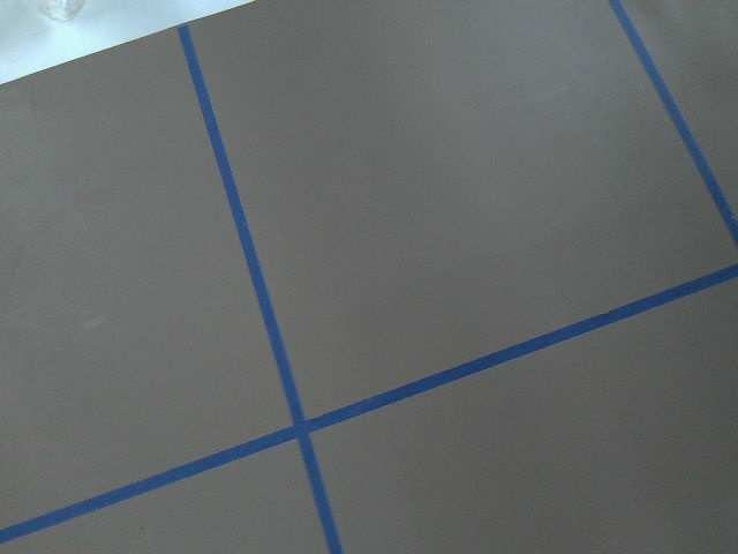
The point at (97, 90) appears at a camera distance of 50.1 cm.
The distance between the lens and the point at (497, 449) is 42.2 cm.
The Euclidean distance from the point at (497, 449) to the point at (680, 237) measures 23.9 cm.
In camera coordinates, the point at (332, 398) has a depth of 43.4 cm.
The distance from the point at (489, 447) to the point at (97, 90) is 47.4 cm.
The distance of the point at (314, 178) from the point at (332, 398) is about 19.2 cm.
From where the picture was taken, the point at (489, 447) is about 42.2 cm away.
The point at (314, 178) lies at roughly 47.6 cm from the camera.
